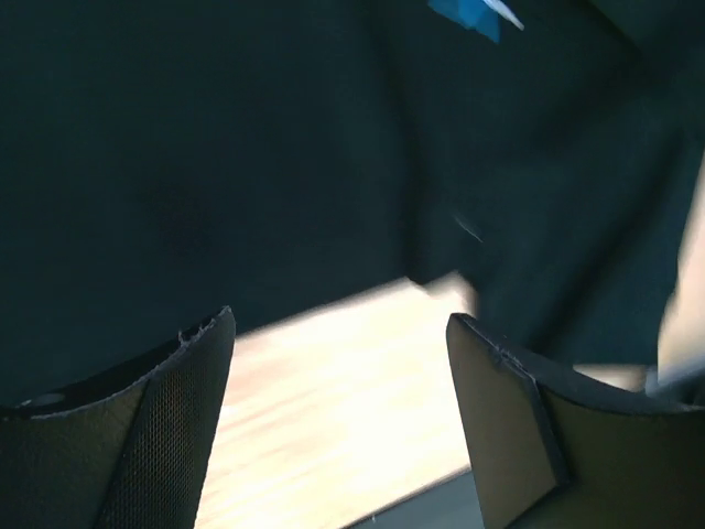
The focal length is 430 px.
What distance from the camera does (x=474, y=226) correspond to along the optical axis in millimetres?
294

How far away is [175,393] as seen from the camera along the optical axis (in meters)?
0.096

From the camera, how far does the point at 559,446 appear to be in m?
0.073

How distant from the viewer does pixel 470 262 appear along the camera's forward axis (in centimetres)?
30.0

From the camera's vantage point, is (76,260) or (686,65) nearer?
(76,260)

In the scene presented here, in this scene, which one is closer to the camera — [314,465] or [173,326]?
[173,326]

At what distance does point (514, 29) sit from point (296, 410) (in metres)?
0.286

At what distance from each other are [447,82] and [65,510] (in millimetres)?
270

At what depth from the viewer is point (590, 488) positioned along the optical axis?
0.065 m

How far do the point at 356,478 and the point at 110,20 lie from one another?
0.332m

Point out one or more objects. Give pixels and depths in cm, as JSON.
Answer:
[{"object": "black cloth", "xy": [221, 165], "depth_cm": 24.7}]

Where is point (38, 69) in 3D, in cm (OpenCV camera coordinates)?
(-15.8, -9.9, 21.5)

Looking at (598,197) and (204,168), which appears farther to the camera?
(598,197)

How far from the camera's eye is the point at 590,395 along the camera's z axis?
0.075 metres

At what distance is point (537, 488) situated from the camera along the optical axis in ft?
0.265

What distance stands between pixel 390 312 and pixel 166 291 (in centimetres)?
14.4

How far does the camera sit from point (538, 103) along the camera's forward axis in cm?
28.1

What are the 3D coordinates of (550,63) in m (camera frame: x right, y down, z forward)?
(0.127, -0.131, 0.276)
